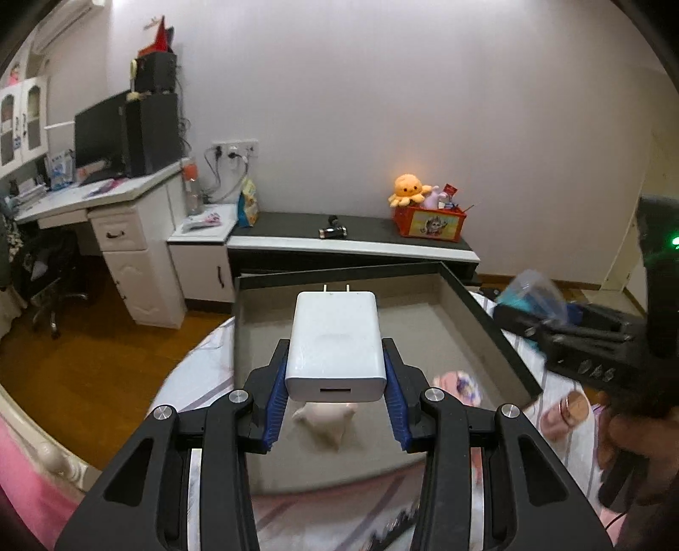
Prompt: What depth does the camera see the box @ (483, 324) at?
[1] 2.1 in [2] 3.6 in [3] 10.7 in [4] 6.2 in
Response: [3]

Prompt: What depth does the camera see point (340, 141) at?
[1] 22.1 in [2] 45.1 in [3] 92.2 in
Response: [2]

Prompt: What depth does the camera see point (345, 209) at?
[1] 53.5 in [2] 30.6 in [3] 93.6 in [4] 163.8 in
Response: [1]

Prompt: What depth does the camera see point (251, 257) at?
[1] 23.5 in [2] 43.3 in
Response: [2]

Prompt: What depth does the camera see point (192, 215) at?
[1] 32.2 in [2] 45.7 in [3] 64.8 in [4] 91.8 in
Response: [2]

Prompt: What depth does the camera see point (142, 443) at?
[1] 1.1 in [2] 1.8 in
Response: [2]

